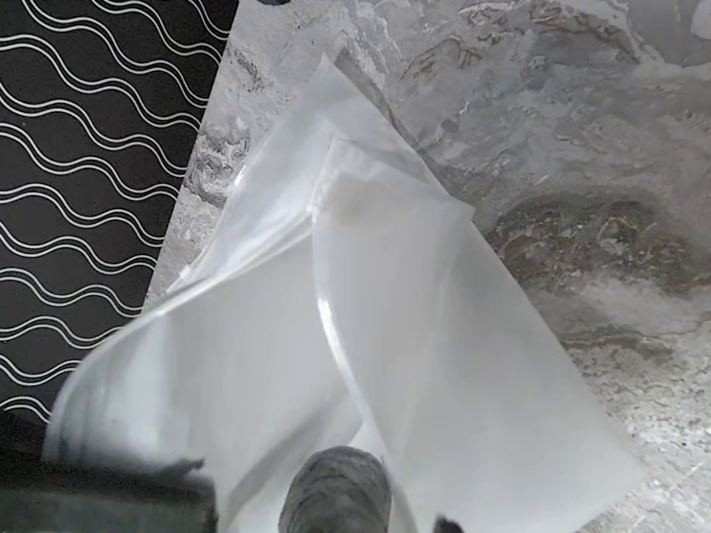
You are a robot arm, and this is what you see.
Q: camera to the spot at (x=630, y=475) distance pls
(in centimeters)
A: In camera coordinates, the spot at (x=630, y=475) has a depth of 18.8 centimetres.
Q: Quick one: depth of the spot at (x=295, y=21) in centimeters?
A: The camera depth at the spot at (x=295, y=21) is 46.2 centimetres.
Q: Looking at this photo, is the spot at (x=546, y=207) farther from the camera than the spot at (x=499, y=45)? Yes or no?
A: no
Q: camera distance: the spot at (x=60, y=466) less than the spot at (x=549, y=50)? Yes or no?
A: yes
